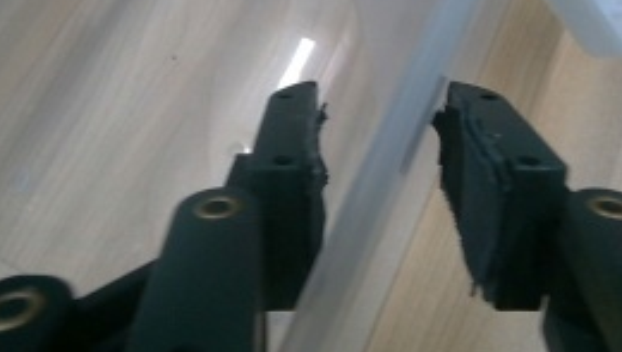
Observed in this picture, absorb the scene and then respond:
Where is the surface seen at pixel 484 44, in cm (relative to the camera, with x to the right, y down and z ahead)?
(6.5, -4.9, 18.7)

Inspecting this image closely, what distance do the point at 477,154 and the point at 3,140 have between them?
7.99 inches

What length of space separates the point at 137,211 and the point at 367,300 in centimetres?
9.0

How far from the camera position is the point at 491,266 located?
0.082 m

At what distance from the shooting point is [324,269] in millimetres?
91

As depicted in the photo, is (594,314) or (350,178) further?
(350,178)

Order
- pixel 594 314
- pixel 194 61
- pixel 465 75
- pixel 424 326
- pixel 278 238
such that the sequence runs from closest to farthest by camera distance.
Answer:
pixel 594 314
pixel 278 238
pixel 424 326
pixel 465 75
pixel 194 61

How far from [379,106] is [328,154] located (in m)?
0.026

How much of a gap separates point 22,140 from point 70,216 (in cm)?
4.3

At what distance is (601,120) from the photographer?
0.555 feet

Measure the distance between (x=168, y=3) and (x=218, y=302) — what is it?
192mm

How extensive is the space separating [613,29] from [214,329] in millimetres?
116

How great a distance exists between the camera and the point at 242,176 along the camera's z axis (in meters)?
0.086

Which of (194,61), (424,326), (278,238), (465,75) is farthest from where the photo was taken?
(194,61)

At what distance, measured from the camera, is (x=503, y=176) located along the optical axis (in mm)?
77

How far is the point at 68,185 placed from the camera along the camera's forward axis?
206 millimetres

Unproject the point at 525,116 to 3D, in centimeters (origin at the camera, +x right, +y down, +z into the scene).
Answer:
(7.5, -2.1, 17.5)

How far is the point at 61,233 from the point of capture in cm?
20.0

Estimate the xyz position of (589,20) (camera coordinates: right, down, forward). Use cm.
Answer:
(6.7, -3.7, 11.8)

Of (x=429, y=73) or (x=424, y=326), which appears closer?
(x=429, y=73)

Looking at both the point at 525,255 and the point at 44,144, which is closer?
the point at 525,255

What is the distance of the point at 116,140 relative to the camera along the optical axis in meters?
0.207

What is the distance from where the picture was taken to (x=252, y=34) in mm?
209
